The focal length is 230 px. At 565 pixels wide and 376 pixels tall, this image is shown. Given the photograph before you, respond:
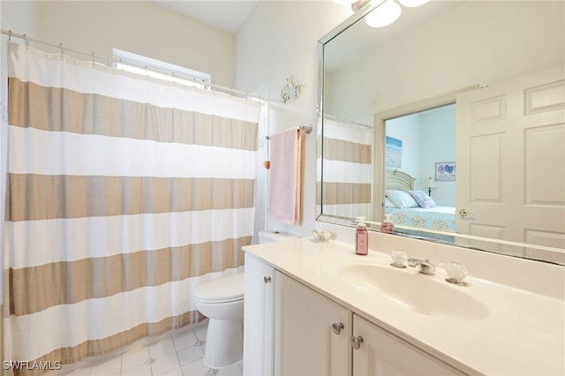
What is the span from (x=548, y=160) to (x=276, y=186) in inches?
52.4

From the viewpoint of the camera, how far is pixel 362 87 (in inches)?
48.4

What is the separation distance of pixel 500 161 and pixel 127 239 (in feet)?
6.17

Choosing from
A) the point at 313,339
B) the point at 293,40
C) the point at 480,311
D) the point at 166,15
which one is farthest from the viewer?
the point at 166,15

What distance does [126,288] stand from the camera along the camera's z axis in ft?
4.71

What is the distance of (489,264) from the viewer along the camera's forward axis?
0.76 m

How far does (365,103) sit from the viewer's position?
47.9 inches

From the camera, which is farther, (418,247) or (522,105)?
(418,247)

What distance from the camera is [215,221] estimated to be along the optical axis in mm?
1738

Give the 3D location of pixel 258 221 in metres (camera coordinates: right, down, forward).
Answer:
(-0.22, 0.30, 2.05)

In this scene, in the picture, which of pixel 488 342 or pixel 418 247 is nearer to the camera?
pixel 488 342

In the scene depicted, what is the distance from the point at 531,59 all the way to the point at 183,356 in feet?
7.27

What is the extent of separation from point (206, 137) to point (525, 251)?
173 cm

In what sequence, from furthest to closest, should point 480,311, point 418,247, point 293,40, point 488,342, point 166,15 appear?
point 166,15, point 293,40, point 418,247, point 480,311, point 488,342

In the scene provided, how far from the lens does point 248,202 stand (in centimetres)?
188

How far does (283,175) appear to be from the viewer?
5.38 ft

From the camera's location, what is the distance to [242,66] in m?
2.40

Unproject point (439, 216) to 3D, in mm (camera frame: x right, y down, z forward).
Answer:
(631, 115, 908)

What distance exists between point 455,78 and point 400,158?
1.18 ft

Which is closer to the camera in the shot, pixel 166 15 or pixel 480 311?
pixel 480 311

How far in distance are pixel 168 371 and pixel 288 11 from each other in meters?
2.55

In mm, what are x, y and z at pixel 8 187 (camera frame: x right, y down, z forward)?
(-1357, -2, 1116)

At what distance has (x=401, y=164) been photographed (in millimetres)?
1052
